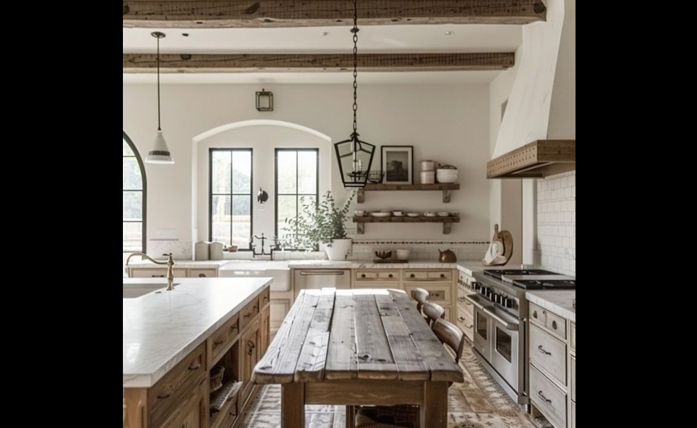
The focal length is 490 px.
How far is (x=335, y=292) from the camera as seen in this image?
3858 millimetres

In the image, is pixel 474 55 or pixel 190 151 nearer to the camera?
pixel 474 55

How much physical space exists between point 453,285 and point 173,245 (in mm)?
3520

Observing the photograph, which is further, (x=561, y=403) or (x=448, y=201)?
(x=448, y=201)

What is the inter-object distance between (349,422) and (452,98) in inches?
186

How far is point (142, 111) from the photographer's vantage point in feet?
20.3

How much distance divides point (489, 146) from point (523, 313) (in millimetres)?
3127

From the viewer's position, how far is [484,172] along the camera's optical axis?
6.09m

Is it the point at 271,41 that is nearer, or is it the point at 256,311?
the point at 256,311

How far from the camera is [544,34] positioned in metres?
3.86

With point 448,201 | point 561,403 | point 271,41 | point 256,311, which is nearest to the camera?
point 561,403

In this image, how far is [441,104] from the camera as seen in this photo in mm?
6146

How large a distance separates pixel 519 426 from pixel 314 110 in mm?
4294

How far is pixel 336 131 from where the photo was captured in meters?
6.18

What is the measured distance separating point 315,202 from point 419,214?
1.37 m

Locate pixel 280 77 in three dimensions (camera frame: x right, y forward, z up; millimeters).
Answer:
(-823, 5886, 1643)

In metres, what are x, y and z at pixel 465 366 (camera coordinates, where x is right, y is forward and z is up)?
(1.12, 4.65, -1.46)

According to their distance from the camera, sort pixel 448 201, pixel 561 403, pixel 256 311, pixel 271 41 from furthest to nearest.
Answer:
1. pixel 448 201
2. pixel 271 41
3. pixel 256 311
4. pixel 561 403

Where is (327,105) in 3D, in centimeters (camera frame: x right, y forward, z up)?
(-27, 618, 137)

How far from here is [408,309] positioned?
3.15 metres

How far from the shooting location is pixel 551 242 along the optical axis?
4394 millimetres

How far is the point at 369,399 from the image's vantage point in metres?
1.94

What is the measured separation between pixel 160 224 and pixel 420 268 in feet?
11.0
